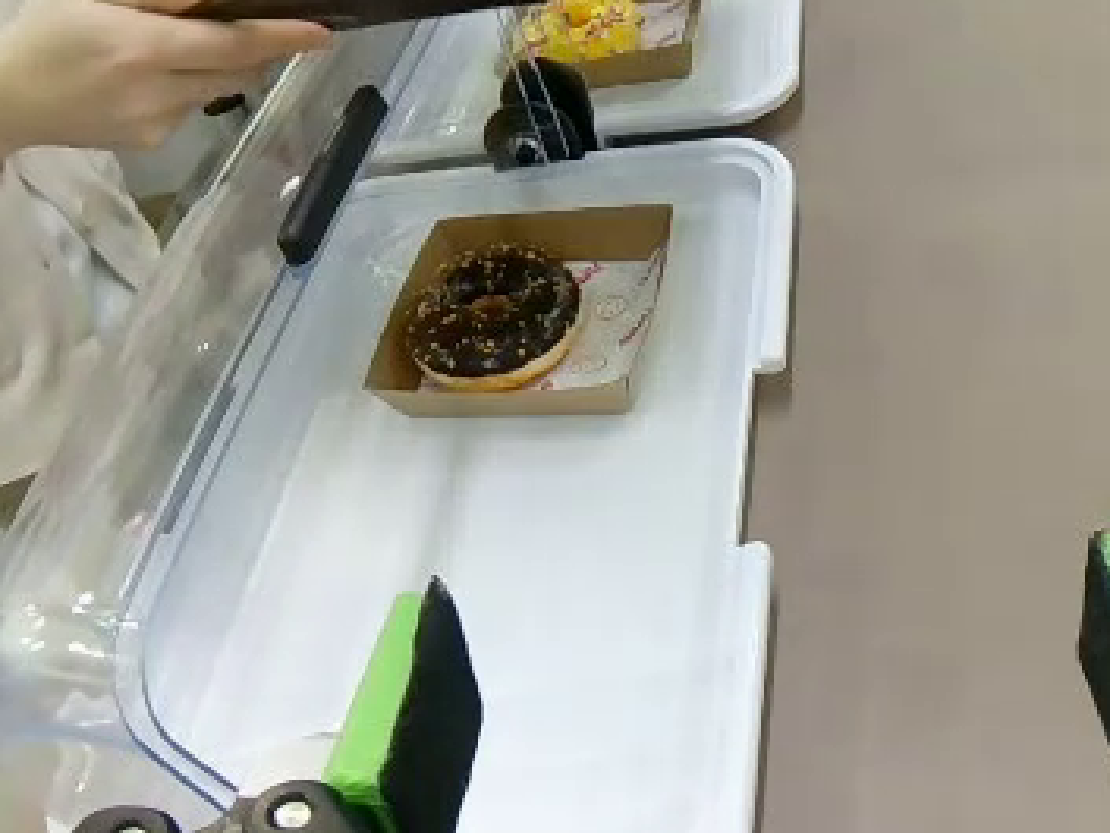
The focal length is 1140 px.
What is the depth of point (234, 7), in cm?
44.3
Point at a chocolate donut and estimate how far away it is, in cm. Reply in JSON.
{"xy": [495, 319], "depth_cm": 57.5}
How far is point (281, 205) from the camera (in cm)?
40.4
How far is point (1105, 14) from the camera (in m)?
0.733
